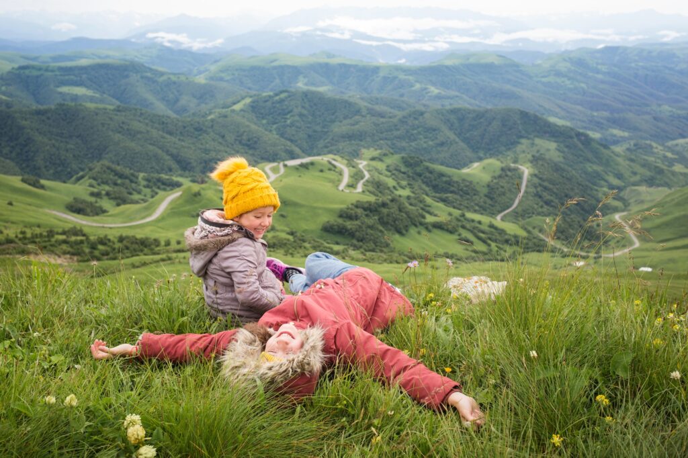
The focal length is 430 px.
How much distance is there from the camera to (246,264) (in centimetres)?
483

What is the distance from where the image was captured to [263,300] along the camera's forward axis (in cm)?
473

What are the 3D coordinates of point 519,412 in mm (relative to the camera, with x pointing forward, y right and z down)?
(2787, 1142, 1199)

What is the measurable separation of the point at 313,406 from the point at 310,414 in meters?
0.19

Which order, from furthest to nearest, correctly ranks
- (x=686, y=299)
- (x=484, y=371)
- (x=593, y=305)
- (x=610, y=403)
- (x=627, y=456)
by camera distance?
(x=686, y=299) → (x=593, y=305) → (x=484, y=371) → (x=610, y=403) → (x=627, y=456)

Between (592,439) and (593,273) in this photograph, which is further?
(593,273)

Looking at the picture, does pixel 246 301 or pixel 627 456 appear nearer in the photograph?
pixel 627 456

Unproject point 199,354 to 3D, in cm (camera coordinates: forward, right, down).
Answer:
(361, -122, 106)

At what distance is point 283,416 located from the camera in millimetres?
2859

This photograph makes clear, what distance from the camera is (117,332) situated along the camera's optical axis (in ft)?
14.1

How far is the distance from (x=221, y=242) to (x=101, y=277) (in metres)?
2.60

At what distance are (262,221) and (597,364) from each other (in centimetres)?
374

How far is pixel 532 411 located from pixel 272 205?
12.1 ft

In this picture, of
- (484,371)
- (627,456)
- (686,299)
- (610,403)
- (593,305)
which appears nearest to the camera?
(627,456)

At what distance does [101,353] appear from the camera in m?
3.64

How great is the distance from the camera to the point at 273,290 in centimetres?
525

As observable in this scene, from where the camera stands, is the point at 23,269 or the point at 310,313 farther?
the point at 23,269

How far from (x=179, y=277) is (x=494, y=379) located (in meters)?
4.44

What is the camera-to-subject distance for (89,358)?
12.1 feet

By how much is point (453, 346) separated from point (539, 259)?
1.37m

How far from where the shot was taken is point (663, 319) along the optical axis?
387 cm

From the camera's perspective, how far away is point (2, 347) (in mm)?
3434

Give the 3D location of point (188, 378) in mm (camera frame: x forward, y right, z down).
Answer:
(2816, -1025, 986)
